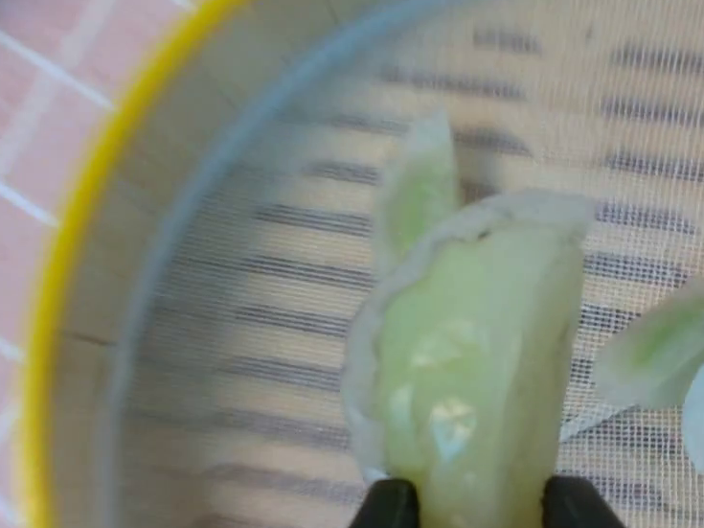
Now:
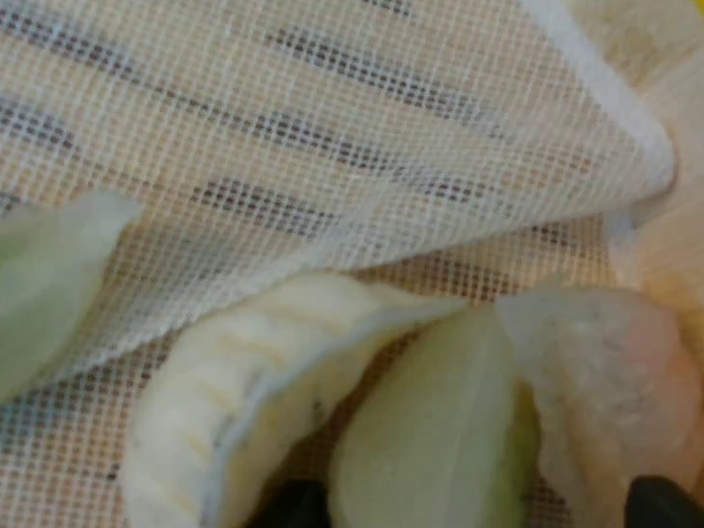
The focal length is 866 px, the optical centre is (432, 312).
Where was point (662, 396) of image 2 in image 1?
out of view
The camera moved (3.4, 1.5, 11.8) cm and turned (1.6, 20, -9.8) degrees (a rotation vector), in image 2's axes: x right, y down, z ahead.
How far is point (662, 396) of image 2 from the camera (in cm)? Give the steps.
Match in image 1: out of view, so can't triangulate
Depth ≈ 11.6 cm
